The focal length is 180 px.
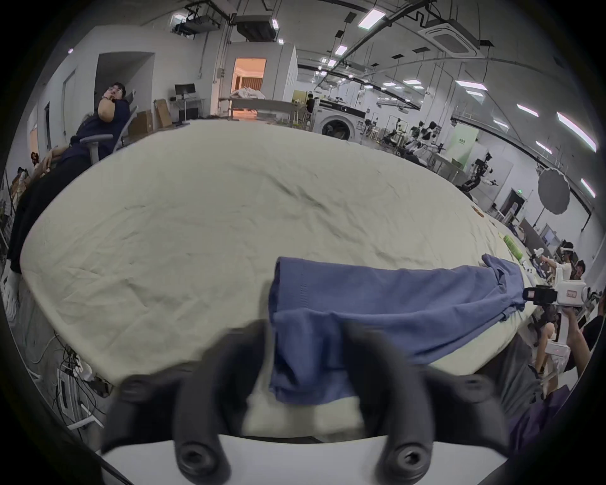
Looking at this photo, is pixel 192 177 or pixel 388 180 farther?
pixel 388 180

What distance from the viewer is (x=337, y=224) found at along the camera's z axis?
26.6cm

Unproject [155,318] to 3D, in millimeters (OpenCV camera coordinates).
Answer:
(-130, 66, 111)

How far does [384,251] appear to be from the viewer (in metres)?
0.25

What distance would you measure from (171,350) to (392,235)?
0.33 meters

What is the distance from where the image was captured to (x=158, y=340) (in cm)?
10.1

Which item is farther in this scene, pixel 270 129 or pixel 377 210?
pixel 270 129

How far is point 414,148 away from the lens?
13.577ft

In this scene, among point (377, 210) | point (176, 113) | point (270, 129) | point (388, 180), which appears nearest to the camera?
point (377, 210)

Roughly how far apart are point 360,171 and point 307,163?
0.562ft

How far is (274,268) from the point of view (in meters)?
0.18

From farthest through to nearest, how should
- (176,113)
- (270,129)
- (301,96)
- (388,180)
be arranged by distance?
(301,96)
(176,113)
(270,129)
(388,180)

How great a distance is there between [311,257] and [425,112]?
8.09 metres

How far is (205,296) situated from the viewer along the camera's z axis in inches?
5.58

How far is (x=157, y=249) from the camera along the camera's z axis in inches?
6.27

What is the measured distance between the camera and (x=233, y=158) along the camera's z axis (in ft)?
1.22

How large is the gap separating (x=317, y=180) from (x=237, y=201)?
18.5cm

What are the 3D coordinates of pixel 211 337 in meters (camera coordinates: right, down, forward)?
(-0.074, 0.076, 0.119)

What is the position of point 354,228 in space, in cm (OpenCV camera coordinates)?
(7.9, -2.2, 27.0)

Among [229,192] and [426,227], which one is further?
[426,227]

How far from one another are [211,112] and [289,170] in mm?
6782

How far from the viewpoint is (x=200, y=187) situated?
10.26 inches

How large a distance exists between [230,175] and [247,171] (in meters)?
0.04
